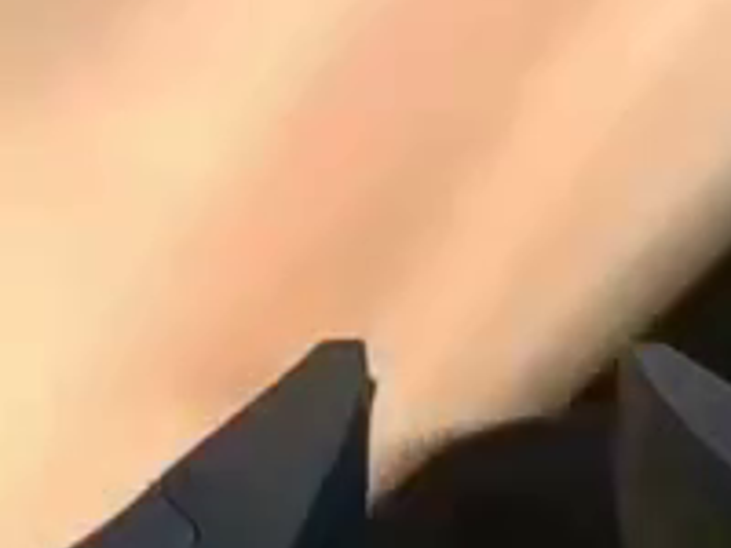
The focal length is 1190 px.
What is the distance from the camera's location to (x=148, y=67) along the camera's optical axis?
0.812 feet

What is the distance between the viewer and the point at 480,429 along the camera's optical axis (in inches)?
8.32

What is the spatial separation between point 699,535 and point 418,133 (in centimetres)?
14.9

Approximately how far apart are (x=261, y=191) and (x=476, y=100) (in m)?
0.046

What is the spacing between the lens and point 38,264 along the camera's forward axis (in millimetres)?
246

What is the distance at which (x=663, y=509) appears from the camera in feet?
0.300

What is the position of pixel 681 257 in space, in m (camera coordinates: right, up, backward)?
(0.054, 0.003, -0.206)

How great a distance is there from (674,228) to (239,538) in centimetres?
15.2

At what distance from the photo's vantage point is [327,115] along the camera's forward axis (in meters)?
0.232

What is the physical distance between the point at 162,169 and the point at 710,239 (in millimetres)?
109

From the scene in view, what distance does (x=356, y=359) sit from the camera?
0.101 m

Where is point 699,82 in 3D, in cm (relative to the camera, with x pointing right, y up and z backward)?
(5.9, 3.4, -21.0)

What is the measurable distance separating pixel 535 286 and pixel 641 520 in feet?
0.386

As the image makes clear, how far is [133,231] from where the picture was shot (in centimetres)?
24.1

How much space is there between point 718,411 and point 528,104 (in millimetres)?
136

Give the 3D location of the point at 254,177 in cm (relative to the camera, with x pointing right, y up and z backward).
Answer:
(-2.2, 2.0, -23.4)

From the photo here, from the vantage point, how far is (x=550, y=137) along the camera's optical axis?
0.712 feet

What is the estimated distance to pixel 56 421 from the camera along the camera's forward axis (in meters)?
0.238
